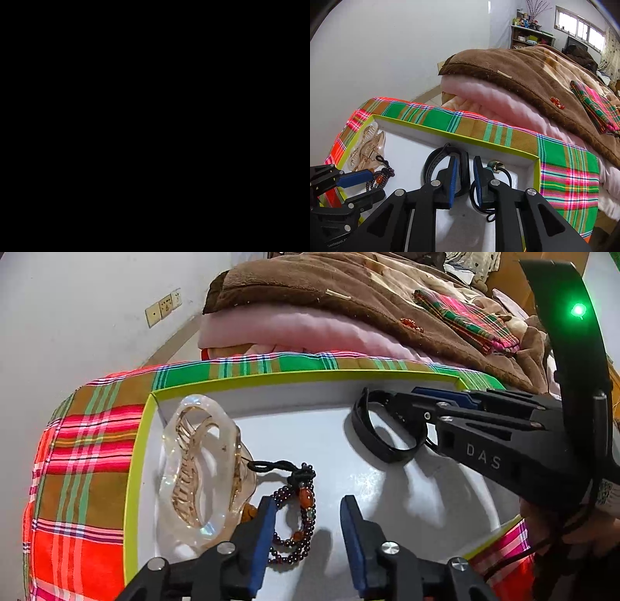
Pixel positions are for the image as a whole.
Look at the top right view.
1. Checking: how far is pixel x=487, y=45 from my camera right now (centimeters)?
Approx. 122.0 centimeters.
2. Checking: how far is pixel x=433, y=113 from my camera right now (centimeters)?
Approx. 20.1 centimeters.
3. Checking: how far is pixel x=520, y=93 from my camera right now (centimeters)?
Approx. 25.0 centimeters.
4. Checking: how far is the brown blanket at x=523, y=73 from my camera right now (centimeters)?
Approx. 28.5 centimeters.
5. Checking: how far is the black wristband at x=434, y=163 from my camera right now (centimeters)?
Approx. 13.5 centimeters.
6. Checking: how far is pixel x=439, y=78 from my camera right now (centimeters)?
Approx. 103.9 centimeters.
